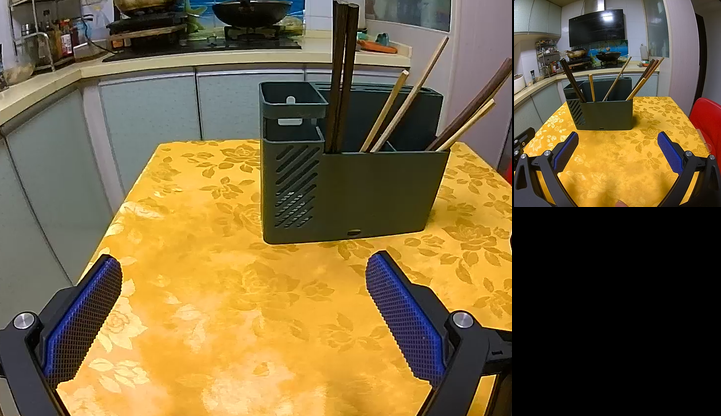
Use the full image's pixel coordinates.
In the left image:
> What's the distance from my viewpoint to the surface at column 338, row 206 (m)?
About 0.316m.
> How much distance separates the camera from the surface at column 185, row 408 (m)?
0.193m or so.
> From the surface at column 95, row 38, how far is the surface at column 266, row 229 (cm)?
Approximately 138.2cm.
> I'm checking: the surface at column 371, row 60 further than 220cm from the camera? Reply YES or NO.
NO
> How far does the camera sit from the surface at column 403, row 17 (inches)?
Close to 34.6in.
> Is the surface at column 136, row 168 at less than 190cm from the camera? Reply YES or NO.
YES
